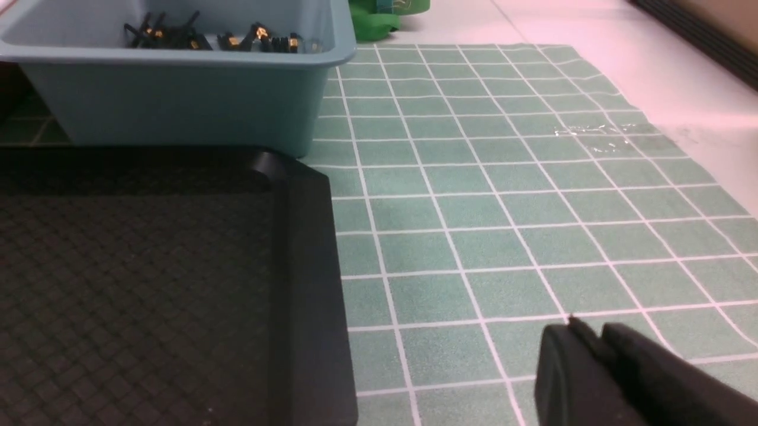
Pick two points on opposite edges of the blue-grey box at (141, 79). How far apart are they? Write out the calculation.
Physical size ≈ 18.8 cm
Edge pixels: (28, 79), (326, 79)
Size in the image = 326 − 28 = 298 px
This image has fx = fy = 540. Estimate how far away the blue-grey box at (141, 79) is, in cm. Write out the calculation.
Distance = focal length × physical size / size in the image = 540 × 18.8 / 298 = 34.1 cm
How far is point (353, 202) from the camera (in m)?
0.381
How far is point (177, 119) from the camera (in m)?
0.380
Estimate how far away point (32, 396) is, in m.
0.240
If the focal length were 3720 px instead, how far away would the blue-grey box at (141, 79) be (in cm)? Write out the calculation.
Distance = focal length × physical size / size in the image = 3720 × 18.8 / 298 = 234.7 cm
